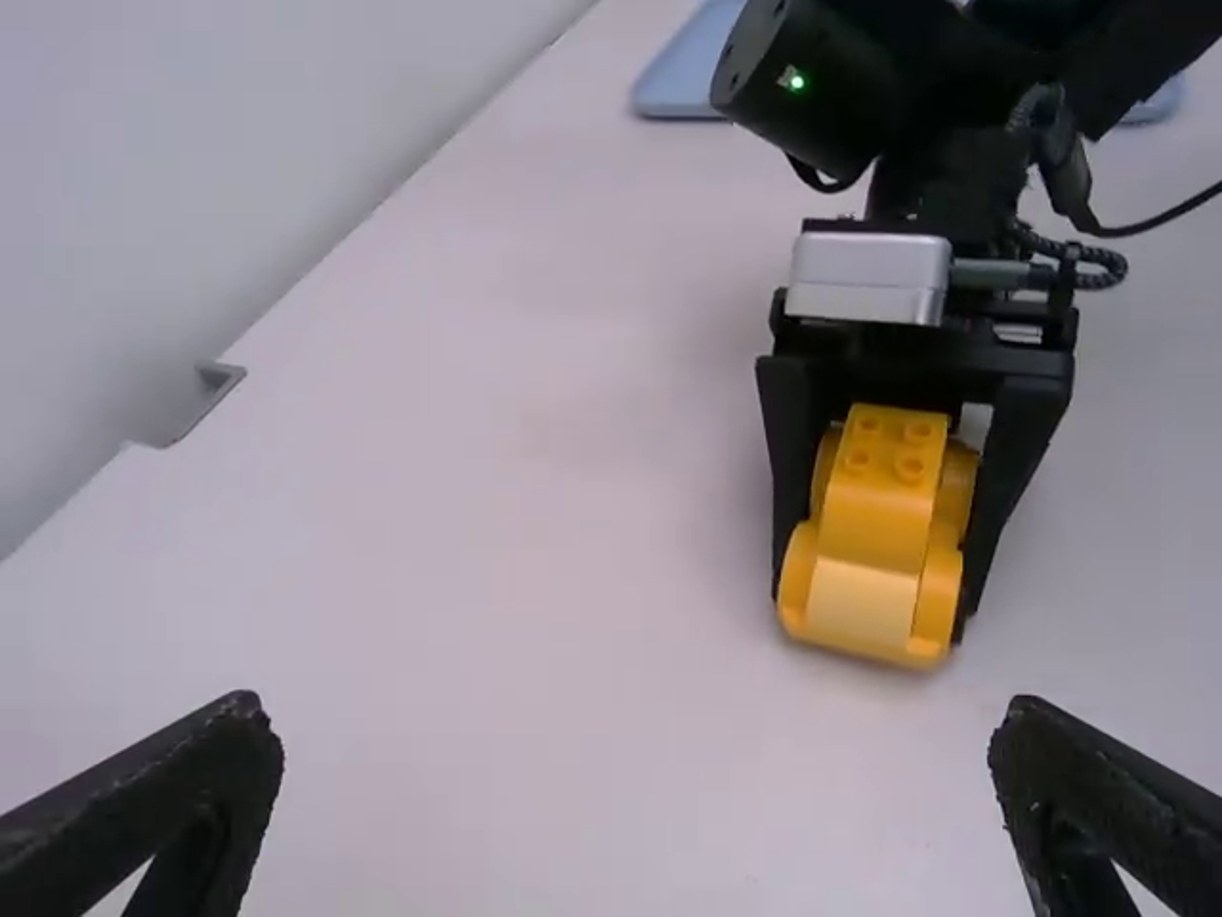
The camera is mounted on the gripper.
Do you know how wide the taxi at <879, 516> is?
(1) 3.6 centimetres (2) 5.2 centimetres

2

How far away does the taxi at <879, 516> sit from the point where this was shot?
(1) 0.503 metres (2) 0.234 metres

2

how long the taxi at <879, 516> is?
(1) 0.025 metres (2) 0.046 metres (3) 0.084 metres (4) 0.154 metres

3

